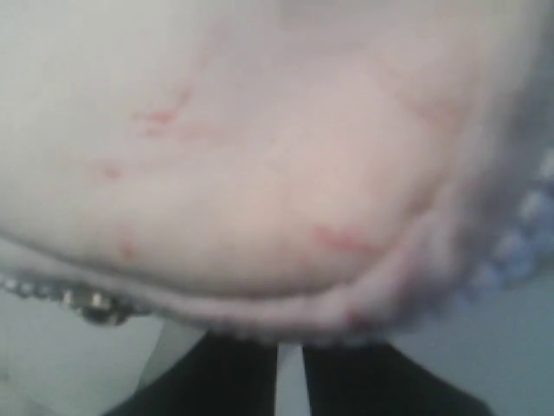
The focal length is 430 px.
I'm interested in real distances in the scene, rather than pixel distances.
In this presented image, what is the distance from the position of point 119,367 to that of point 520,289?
144 millimetres

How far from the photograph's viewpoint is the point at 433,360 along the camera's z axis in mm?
126

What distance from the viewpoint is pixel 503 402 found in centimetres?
11.9

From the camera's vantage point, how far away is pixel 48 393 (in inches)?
7.10

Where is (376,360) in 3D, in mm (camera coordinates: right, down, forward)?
(16, 28, 70)

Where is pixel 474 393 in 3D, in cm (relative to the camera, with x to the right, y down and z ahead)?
(5.6, 5.8, 12.2)

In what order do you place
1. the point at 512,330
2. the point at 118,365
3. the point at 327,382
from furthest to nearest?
the point at 118,365 > the point at 512,330 > the point at 327,382

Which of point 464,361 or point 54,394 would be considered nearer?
point 464,361

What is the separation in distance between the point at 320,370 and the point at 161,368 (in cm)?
11.1

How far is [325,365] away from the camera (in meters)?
0.07

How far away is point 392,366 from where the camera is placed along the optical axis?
0.07m

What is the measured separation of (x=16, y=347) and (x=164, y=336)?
0.08 metres

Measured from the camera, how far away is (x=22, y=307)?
7.51 inches

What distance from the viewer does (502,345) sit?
4.74 inches

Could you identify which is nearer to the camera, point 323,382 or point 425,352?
point 323,382

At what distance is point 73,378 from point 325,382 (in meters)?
0.15

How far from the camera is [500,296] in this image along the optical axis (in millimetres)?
122

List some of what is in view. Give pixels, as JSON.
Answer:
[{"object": "metal zip slider", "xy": [96, 305]}]
